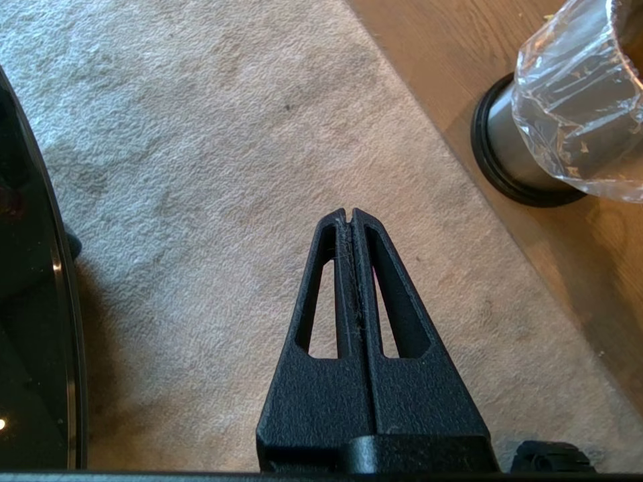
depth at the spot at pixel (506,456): 25.4 inches
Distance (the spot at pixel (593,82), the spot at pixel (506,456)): 20.4 inches
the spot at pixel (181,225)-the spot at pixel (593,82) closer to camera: the spot at pixel (593,82)
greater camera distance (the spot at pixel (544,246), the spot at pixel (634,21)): the spot at pixel (544,246)
